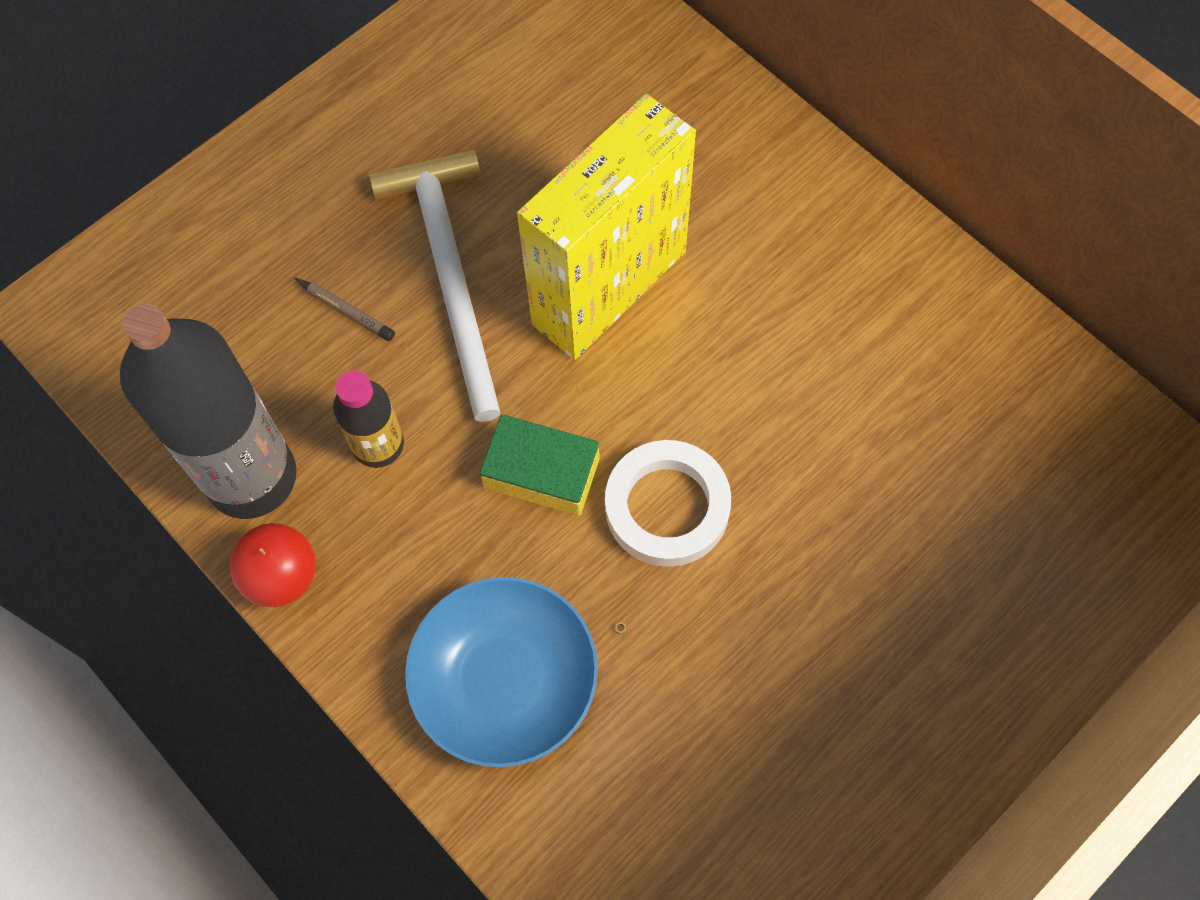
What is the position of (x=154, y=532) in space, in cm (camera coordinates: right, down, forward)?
(-70.5, 13.1, 216.5)

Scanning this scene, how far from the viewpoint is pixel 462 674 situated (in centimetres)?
121.3

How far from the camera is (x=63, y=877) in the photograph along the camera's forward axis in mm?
1087

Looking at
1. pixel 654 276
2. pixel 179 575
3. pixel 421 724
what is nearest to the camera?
pixel 421 724

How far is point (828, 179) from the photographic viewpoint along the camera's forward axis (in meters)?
1.41

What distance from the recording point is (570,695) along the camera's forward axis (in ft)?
3.92

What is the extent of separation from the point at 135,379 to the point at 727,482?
0.52m

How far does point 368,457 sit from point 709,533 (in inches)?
12.71

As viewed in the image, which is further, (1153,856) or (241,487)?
(1153,856)

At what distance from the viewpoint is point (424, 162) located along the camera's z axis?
1393 millimetres

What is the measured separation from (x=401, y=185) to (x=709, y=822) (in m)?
0.69

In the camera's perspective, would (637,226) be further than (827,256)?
No

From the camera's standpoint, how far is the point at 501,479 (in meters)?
1.24

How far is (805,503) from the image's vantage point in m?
1.27

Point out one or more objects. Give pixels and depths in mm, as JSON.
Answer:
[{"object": "bottle", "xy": [205, 412], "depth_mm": 1069}, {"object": "box", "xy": [608, 225], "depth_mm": 1174}]

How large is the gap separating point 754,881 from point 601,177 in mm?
608

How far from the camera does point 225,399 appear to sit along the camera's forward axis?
42.54 inches

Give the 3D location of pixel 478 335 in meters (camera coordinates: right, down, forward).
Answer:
(-0.118, -0.111, 1.324)
